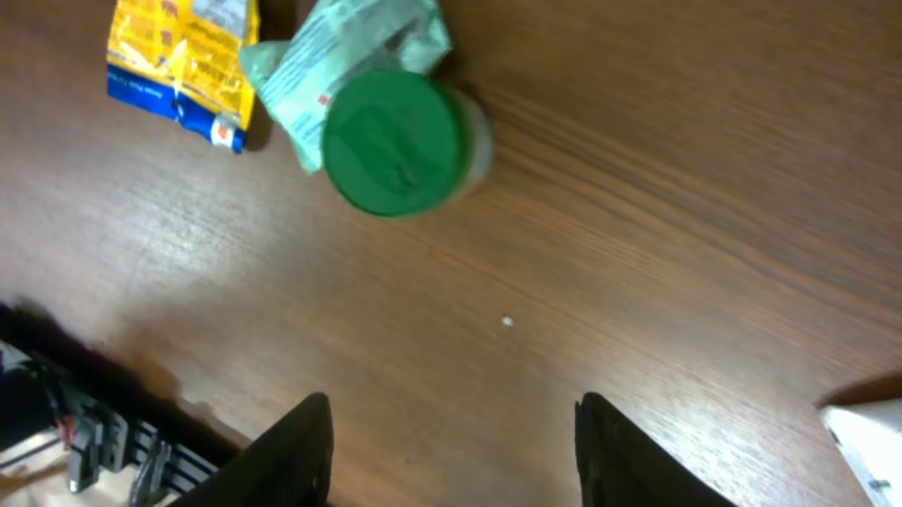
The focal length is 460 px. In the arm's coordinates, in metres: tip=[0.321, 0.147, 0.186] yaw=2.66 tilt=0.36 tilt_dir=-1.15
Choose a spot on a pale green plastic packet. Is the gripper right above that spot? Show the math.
Pale green plastic packet: at (361, 35)
Going straight down, the gripper lands at: (538, 245)
Error right in the picture ≈ -0.093 m
Error up in the picture ≈ 0.115 m
Picture right, in the arm's axes = (cos(yaw), sin(yaw)) = (cos(2.66), sin(2.66)) = (-0.886, 0.463)
Picture up, in the arm's axes = (-sin(yaw), cos(yaw)) = (-0.463, -0.886)
Move = error right × picture right + error up × picture up = -0.093 × (-0.886, 0.463) + 0.115 × (-0.463, -0.886) = (0.029, -0.145) m
Goal = tip + move = (0.321, 0.147) + (0.029, -0.145) = (0.350, 0.002) m
Distance to move = √(0.029² + (-0.145)²) = 0.148 m
Lined up (within 0.02 m)? 0.148 ≥ 0.02, so no
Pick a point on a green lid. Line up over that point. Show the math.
Green lid: at (396, 142)
Going straight down, the gripper lands at: (538, 245)
Error right in the picture ≈ -0.057 m
Error up in the picture ≈ 0.058 m
Picture right, in the arm's axes = (cos(yaw), sin(yaw)) = (cos(2.66), sin(2.66)) = (-0.886, 0.463)
Picture up, in the arm's axes = (-sin(yaw), cos(yaw)) = (-0.463, -0.886)
Move = error right × picture right + error up × picture up = -0.057 × (-0.886, 0.463) + 0.058 × (-0.463, -0.886) = (0.024, -0.078) m
Goal = tip + move = (0.321, 0.147) + (0.024, -0.078) = (0.345, 0.069) m
Distance to move = √(0.024² + (-0.078)²) = 0.082 m
Lined up already (within 0.02 m)? 0.082 ≥ 0.02, so no
